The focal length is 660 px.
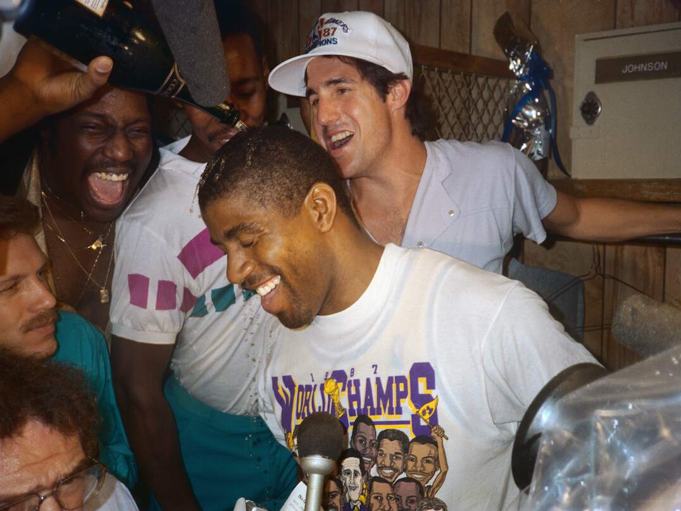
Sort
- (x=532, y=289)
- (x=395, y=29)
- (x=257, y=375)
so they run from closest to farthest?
(x=257, y=375), (x=395, y=29), (x=532, y=289)

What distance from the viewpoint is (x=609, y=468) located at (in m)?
0.56

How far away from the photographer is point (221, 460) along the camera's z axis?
116cm

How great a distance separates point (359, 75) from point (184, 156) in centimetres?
36

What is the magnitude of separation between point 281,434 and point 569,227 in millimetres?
750

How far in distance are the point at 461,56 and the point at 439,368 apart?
0.85m

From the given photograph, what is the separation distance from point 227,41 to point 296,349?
0.52m

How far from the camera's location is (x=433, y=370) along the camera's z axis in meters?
0.97

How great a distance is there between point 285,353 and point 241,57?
0.51 m

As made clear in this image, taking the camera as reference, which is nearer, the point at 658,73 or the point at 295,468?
the point at 295,468

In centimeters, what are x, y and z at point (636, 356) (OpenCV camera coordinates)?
(66, 22, 146)

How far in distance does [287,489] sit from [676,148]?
108 cm

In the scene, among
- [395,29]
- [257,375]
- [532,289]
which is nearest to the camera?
[257,375]

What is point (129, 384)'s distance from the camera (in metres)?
1.03

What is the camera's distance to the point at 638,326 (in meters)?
0.96

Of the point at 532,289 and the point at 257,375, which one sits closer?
the point at 257,375

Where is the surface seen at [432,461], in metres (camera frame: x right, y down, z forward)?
(0.13, 0.30, 0.96)

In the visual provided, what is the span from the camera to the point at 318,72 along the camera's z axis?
1201 millimetres

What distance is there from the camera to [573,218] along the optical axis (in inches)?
55.3

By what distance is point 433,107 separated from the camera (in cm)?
152

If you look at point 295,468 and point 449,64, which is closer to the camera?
point 295,468

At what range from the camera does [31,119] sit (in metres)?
0.90

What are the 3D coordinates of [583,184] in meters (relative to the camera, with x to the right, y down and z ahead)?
(0.57, -0.17, 1.55)
